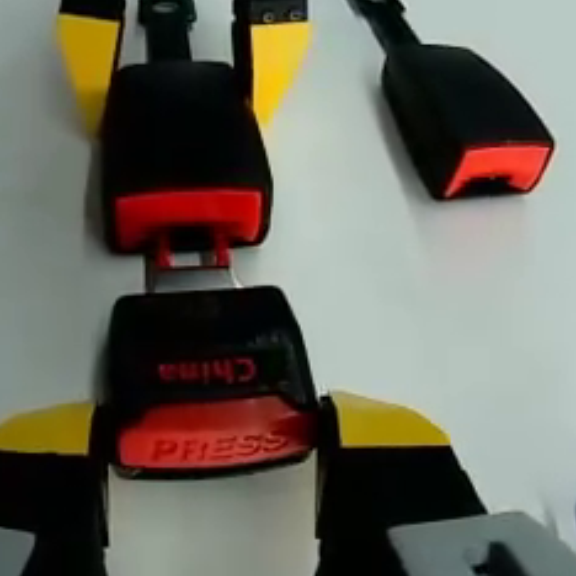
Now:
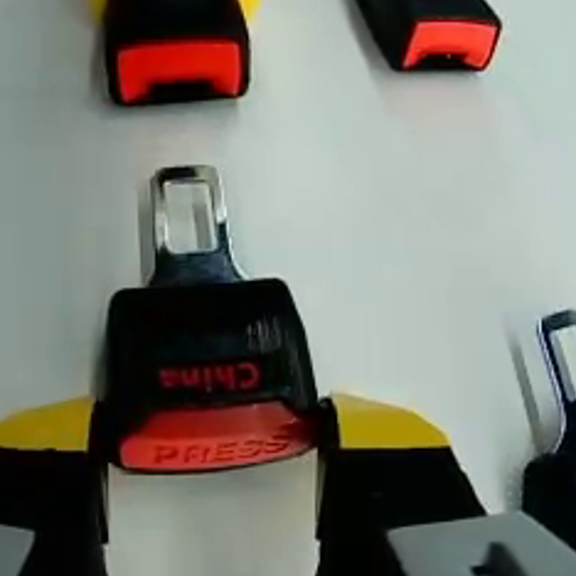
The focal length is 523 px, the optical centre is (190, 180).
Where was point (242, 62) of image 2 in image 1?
[263, 208]
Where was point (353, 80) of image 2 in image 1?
[385, 205]
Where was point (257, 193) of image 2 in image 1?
hidden
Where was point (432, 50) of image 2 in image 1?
[476, 175]
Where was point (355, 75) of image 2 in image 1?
[388, 198]
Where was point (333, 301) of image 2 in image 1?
hidden
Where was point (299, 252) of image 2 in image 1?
hidden
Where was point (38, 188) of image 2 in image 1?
[23, 343]
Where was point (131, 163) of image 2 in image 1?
hidden
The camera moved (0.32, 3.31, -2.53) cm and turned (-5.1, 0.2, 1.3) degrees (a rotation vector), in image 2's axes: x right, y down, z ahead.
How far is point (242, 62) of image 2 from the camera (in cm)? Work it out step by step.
Match in image 1: (263, 208)
Lens distortion: small
With the camera's turn undone = (263, 208) rotated by (5.1, -0.2, -1.3) degrees = (261, 160)
Disparity in y = 160 − 62 = 98 px
Pixels from centre = 160 − 180 = -20 px
Depth = (focal length × move down − pixels from centre × move ahead) / disparity = (523 × 3.31 − (-20) × (-2.53)) / 98 = (1731.13 − 50.6) / 98 = 1680.53 / 98 = 17.1 cm
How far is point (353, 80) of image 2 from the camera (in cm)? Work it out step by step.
Match in image 1: (385, 205)
Lens distortion: too large to triangulate
Depth by eye ≈ 20.2 cm
